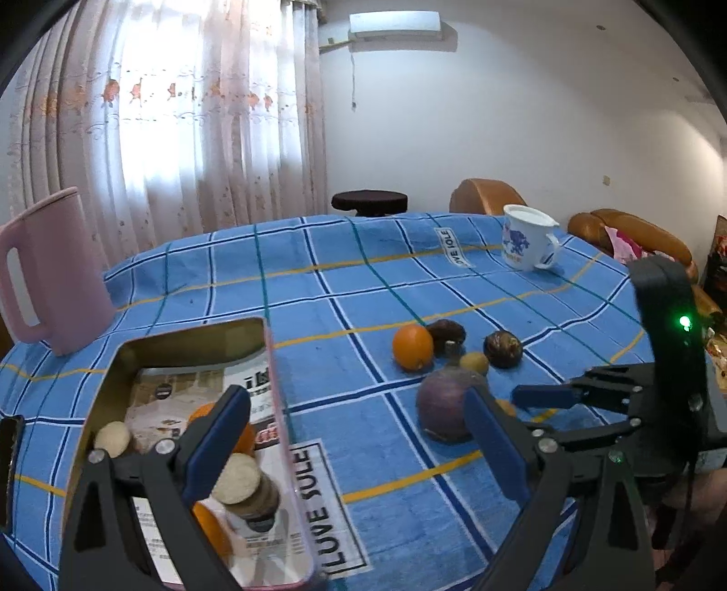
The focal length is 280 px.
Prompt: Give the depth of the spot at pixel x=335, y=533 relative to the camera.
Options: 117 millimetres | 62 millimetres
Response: 117 millimetres

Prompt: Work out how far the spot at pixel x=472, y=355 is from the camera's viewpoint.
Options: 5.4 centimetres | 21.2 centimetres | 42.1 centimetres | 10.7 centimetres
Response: 21.2 centimetres

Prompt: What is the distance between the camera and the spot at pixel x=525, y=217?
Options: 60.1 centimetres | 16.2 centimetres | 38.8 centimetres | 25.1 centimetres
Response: 38.8 centimetres

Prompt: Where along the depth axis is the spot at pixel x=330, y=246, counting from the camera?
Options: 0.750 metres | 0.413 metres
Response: 0.413 metres

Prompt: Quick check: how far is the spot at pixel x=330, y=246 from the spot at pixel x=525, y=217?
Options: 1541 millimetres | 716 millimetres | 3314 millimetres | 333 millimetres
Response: 333 millimetres

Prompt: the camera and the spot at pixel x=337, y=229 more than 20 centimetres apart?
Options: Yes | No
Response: Yes

